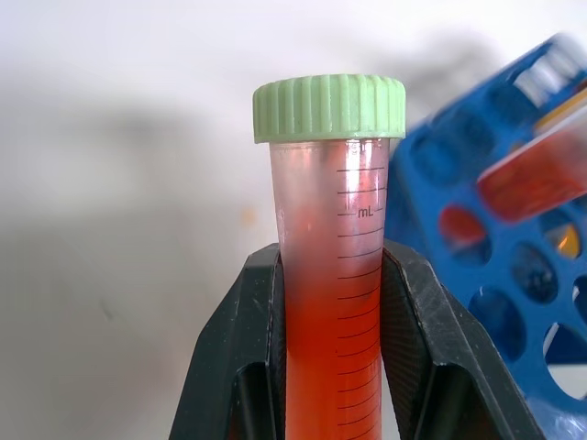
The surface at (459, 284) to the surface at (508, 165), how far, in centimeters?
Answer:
5.5 cm
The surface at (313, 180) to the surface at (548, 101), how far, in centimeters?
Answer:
20.1 cm
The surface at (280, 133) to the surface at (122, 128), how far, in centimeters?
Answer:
10.5 cm
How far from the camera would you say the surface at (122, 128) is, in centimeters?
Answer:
15.0 cm
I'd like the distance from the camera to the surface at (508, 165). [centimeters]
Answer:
14.9 cm
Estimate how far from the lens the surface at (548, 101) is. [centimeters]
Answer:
20.6 cm
